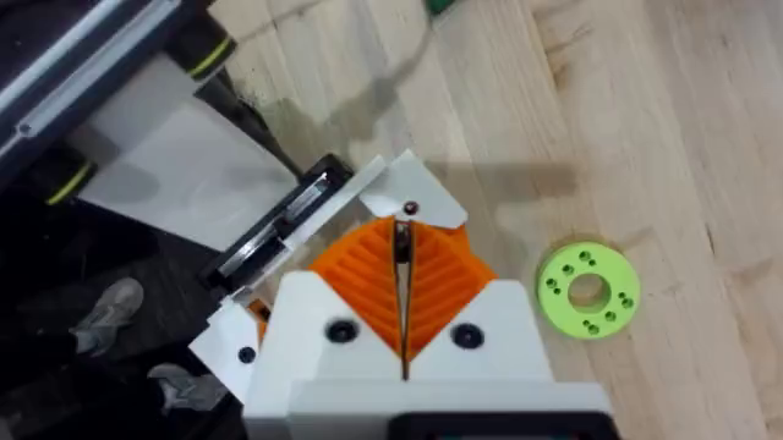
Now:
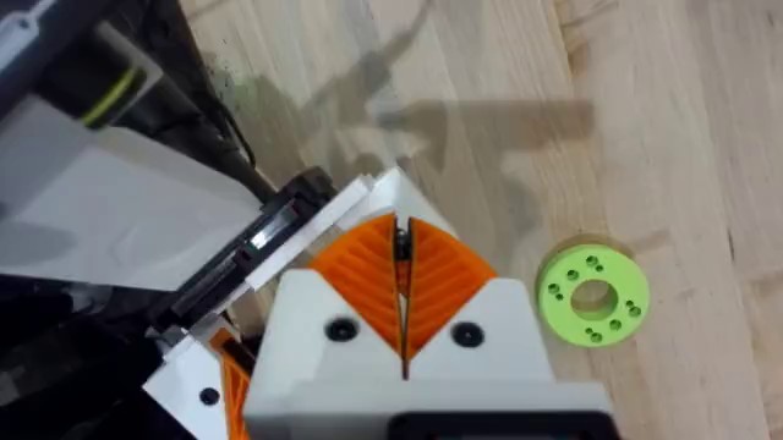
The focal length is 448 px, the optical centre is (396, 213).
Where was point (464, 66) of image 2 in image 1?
[462, 86]
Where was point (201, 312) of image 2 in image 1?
[243, 275]
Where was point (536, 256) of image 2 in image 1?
[534, 254]
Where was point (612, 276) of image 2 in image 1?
[604, 270]
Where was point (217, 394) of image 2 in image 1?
[253, 353]
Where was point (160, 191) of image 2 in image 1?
[227, 154]
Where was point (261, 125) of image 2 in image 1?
[283, 141]
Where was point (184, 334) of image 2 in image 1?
[225, 298]
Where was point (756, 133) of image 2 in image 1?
[723, 138]
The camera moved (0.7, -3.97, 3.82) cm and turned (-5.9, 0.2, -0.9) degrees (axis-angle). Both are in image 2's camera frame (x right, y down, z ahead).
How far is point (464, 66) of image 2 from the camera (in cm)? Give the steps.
Same point in image 1: (462, 86)
Lens distortion: small
Without the rotation = (462, 86) rotated by (5.9, -0.2, 0.9) degrees = (465, 36)
Shift in y = 36 − 66 = -30 px
Pixels from centre = 36 − 213 = -177 px
Depth = (focal length × move down − pixels from centre × move ahead) ÷ shift = (448 × (-3.97) − (-177) × 3.82) ÷ (-30) = (-1778.56 − (-676.14)) ÷ (-30) = -1102.42 ÷ (-30) = 36.7 cm
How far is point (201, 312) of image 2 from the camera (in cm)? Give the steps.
Same point in image 1: (243, 275)
Lens distortion: small
Without the rotation = (243, 275) rotated by (5.9, -0.2, 0.9) degrees = (242, 226)
Shift in y = 226 − 312 = -86 px
Pixels from centre = 226 − 213 = 13 px
Depth = (focal length × move down − pixels from centre × move ahead) ÷ shift = (448 × (-3.97) − 13 × 3.82) ÷ (-86) = (-1778.56 − 49.66) ÷ (-86) = -1828.22 ÷ (-86) = 21.3 cm
